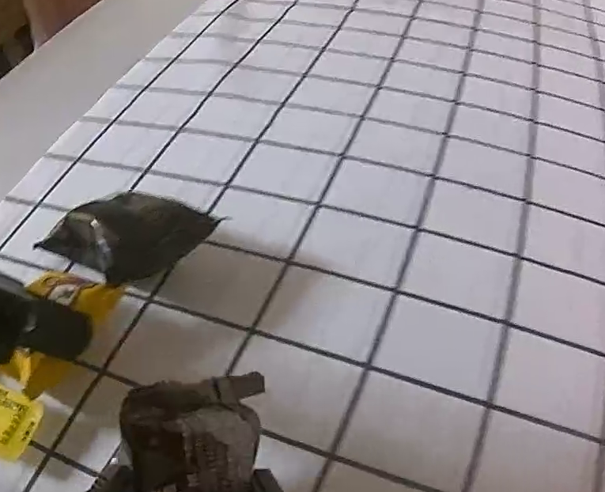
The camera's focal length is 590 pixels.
Question: Is the spot at pixel (156, 70) less than 20 centimeters out from the lens? Return a boolean.
Answer: false

Question: From this vantage point, how far off is the spot at pixel (592, 202)? Answer in centimetres. Tell me briefly.
Answer: Its depth is about 28.3 centimeters.

Question: Do you think the spot at pixel (475, 322) or the spot at pixel (525, 417) is closer to the camera? Tell me briefly.
Answer: The spot at pixel (525, 417) sits closer.

Question: Between the spot at pixel (358, 472) and the spot at pixel (472, 196), what's closest to the camera? Tell me briefly.
Answer: The spot at pixel (358, 472) is nearer.

Question: What depth would a depth sensor at the camera report for the spot at pixel (455, 198)? Answer in centimetres. Tell me briefly.
Answer: 28.7 centimeters from the camera.

Question: Can you estimate how far the spot at pixel (455, 198) is from the spot at pixel (358, 472)? Answer in centimetres. Tell me briefly.
Answer: My estimate is 15.0 centimeters.

